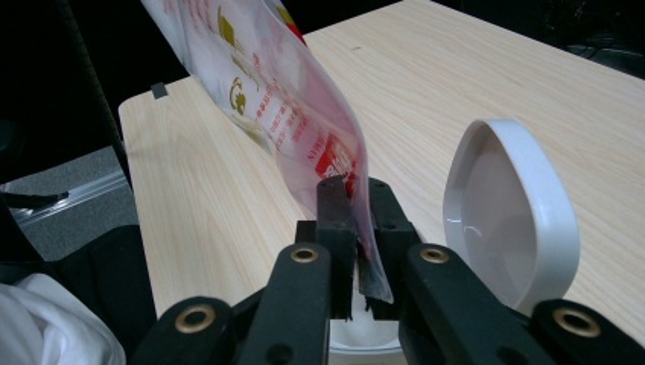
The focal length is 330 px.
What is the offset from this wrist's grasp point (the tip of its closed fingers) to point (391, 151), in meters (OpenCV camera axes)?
(0.069, -0.041, 0.259)

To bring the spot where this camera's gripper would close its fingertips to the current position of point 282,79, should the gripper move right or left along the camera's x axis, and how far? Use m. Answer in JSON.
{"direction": "left", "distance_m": 0.024}

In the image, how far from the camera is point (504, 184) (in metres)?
0.128

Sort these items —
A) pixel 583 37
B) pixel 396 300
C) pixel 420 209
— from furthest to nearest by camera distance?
pixel 583 37 → pixel 420 209 → pixel 396 300

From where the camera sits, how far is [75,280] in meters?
0.367

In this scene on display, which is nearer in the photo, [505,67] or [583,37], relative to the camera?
[505,67]

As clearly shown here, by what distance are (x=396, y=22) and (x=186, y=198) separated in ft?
1.558

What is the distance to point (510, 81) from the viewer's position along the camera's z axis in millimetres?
432

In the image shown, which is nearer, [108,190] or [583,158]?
[583,158]

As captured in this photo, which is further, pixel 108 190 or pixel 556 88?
pixel 108 190

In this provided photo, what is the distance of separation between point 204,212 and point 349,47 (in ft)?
1.197

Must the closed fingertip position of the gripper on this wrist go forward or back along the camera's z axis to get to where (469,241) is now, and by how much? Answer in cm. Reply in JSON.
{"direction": "forward", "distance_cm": 4.5}

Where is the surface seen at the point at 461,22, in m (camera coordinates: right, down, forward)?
(0.238, -0.273, 0.560)

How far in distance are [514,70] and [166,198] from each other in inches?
18.63

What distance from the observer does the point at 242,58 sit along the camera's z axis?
13.7 centimetres

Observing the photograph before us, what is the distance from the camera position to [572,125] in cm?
36.5

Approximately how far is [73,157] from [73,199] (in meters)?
0.166

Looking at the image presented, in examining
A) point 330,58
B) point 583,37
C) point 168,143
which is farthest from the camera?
point 583,37

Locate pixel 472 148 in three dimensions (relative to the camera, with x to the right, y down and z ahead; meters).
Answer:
(0.068, -0.015, 0.149)

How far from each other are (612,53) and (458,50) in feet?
4.898

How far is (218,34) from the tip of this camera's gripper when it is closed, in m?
0.092

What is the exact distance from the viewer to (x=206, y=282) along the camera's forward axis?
0.290m

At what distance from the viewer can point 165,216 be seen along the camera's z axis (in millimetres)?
346

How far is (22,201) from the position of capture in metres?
1.180

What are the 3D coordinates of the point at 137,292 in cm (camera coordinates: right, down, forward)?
(-20.7, 12.4, 36.8)

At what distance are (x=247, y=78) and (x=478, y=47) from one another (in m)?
0.467

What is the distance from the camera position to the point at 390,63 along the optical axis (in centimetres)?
49.9
